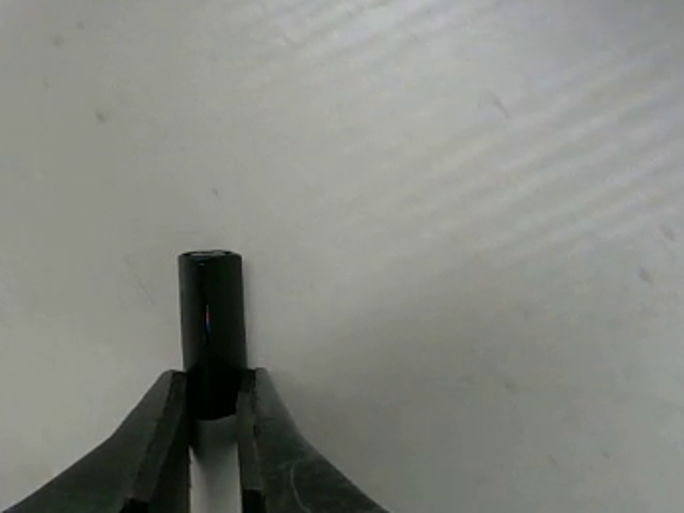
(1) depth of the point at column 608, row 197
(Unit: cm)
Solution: ~14.9 centimetres
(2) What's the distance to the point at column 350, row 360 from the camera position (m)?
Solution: ~0.155 metres
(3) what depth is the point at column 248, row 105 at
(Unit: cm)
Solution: ~15.2 centimetres
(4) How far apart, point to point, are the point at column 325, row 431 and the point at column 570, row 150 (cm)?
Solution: ~7.1 centimetres
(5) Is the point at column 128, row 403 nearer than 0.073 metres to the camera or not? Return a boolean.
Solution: false
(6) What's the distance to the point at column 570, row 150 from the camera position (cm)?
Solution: ~14.8 centimetres
